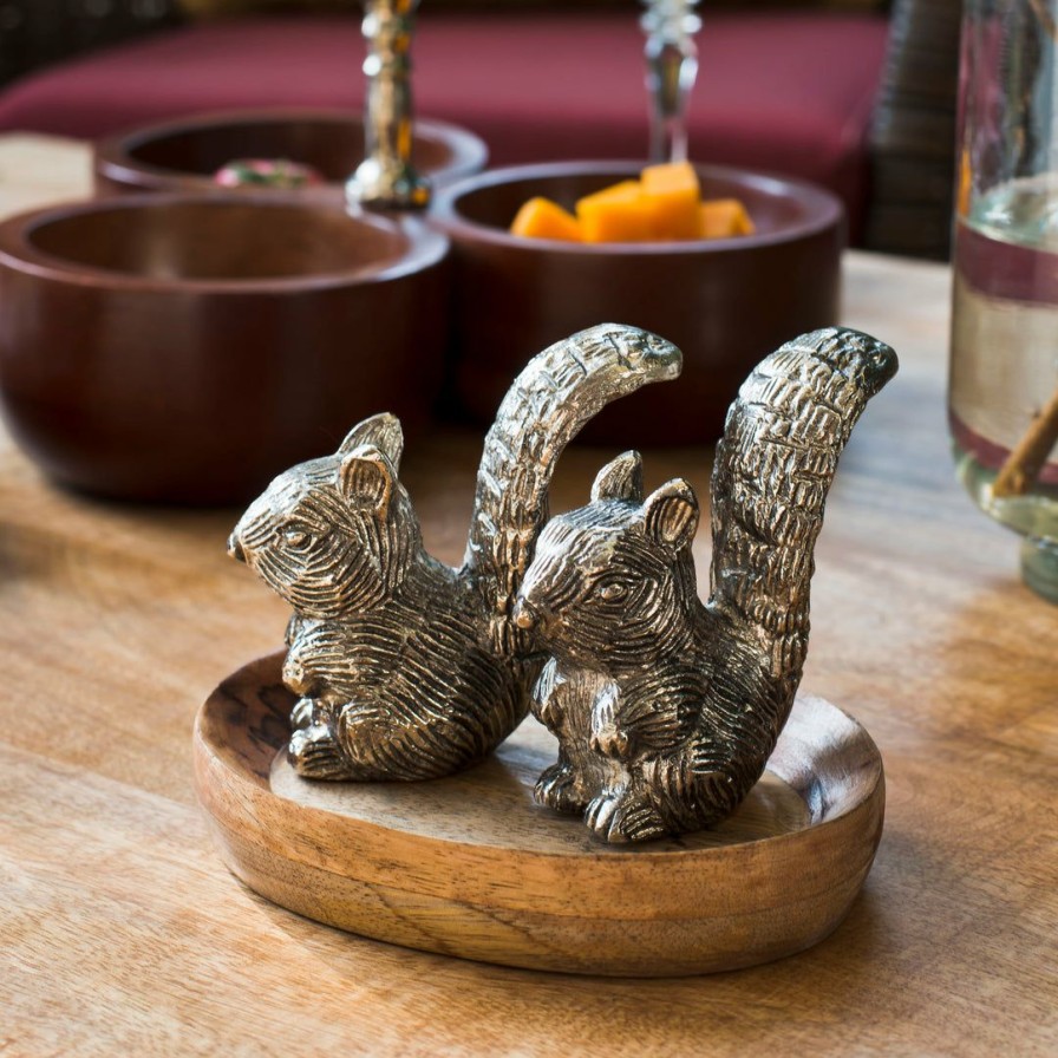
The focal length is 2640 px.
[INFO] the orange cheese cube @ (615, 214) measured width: 0.02 meters
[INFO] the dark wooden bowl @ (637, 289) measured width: 0.11 meters
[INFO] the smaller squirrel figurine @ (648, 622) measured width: 0.06 meters
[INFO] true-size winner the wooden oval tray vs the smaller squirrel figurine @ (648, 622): The wooden oval tray
